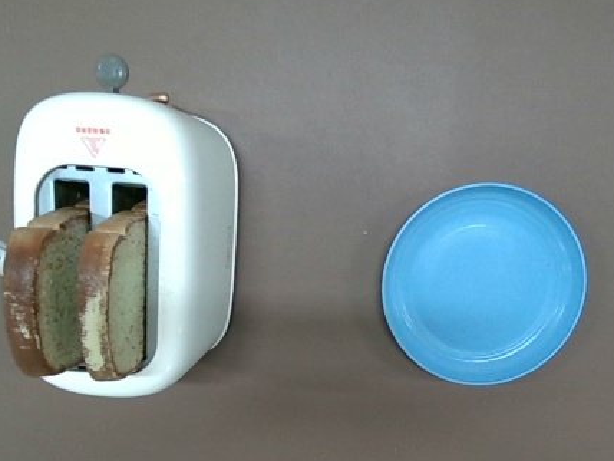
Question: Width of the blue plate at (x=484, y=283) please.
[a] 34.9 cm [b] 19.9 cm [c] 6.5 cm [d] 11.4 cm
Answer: b

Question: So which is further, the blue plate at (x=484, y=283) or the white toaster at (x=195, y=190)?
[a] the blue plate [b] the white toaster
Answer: a

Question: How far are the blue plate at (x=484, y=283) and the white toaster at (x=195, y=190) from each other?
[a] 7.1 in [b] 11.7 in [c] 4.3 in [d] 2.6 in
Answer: b

